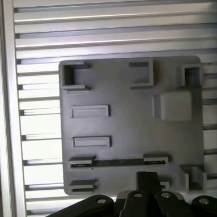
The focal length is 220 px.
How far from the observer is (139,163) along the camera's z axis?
0.33 m

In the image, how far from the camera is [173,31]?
0.34m

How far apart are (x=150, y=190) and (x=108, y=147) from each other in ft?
0.72

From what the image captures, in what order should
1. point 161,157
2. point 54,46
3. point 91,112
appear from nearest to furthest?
point 161,157, point 91,112, point 54,46

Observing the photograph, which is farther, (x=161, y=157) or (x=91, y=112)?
(x=91, y=112)

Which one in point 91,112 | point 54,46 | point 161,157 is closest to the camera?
point 161,157

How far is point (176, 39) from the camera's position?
0.34 metres

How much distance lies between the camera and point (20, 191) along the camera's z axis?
14.39 inches

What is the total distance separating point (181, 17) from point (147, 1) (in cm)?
5.9

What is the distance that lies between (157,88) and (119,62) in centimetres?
6.9

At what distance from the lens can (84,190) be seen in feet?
1.07

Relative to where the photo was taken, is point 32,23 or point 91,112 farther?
point 32,23

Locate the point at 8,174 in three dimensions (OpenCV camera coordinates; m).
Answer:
(-0.157, 0.104, 0.366)

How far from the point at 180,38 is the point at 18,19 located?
0.843ft

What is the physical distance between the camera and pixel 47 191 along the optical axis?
362 mm

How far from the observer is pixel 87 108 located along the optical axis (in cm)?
33.6

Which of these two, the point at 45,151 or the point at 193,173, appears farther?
the point at 45,151

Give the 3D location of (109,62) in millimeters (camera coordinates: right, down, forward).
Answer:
(2, -70, 343)

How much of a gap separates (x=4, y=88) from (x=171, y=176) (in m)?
0.29

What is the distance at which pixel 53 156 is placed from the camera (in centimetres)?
35.9

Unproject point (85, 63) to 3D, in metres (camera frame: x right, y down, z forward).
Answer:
(-0.032, -0.062, 0.315)

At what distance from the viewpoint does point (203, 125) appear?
33.5 cm

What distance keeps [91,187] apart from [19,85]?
0.638 ft
